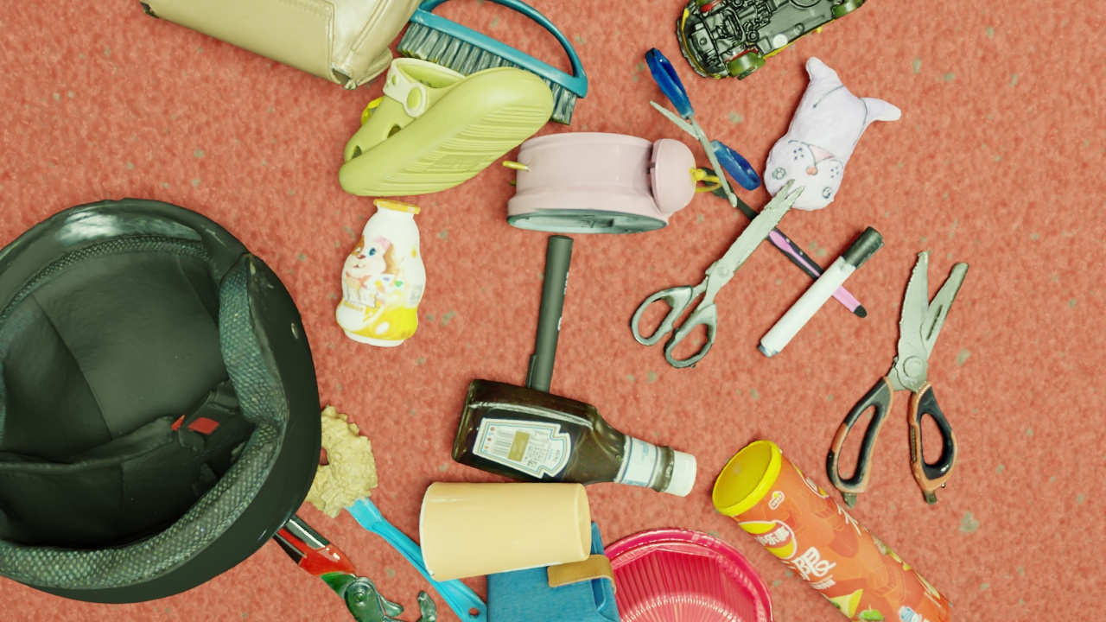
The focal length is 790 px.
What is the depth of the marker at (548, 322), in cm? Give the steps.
Edge pixels: (561, 235), (537, 389)
True size parallel to the image plane ~ 12.6 cm
Size in the image = sqrt((561 - 537)**2 + (389 - 235)**2) = 156 px
Depth = focal length * true size / size in the image = 790 * 12.6 / 156 = 63.8 cm
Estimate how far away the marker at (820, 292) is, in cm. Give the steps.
Edge pixels: (878, 232), (762, 353)
True size parallel to the image plane ~ 13.5 cm
Size in the image = sqrt((878 - 762)**2 + (353 - 232)**2) = 168 px
Depth = focal length * true size / size in the image = 790 * 13.5 / 168 = 63.5 cm
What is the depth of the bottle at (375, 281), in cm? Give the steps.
Edge pixels: (398, 201), (370, 345)
True size parallel to the image plane ~ 11.3 cm
Size in the image = sqrt((398 - 370)**2 + (345 - 201)**2) = 147 px
Depth = focal length * true size / size in the image = 790 * 11.3 / 147 = 60.7 cm
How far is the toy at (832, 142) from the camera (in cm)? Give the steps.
Edge pixels: (841, 81), (771, 195)
True size parallel to the image plane ~ 10.3 cm
Size in the image = sqrt((841 - 771)**2 + (195 - 81)**2) = 134 px
Depth = focal length * true size / size in the image = 790 * 10.3 / 134 = 60.7 cm
